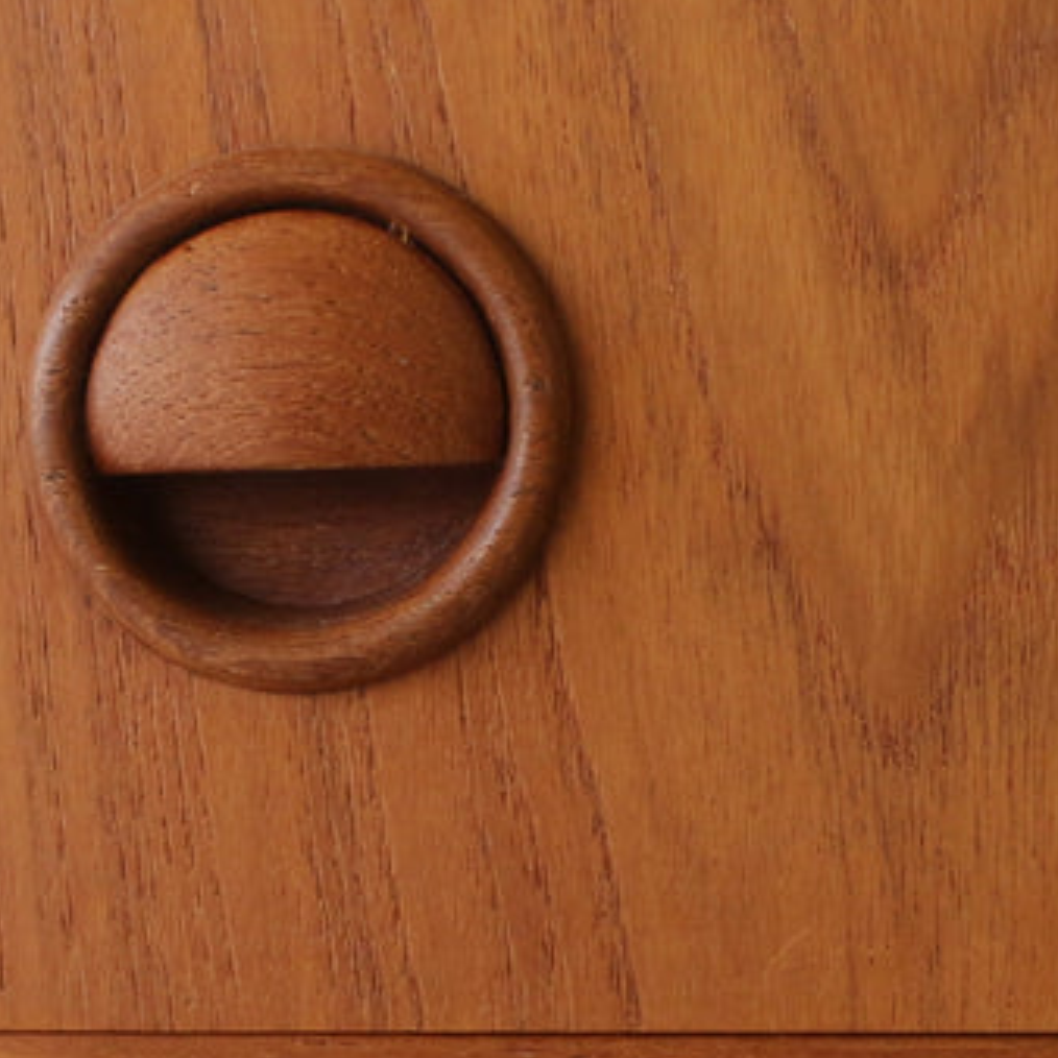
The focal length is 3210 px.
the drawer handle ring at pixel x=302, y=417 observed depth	0.36 m
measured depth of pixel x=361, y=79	0.36 m
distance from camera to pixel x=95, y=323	0.36 m
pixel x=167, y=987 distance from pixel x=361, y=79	0.11 m
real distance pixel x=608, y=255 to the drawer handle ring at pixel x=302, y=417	0.04 m
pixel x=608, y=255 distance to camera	0.36 m
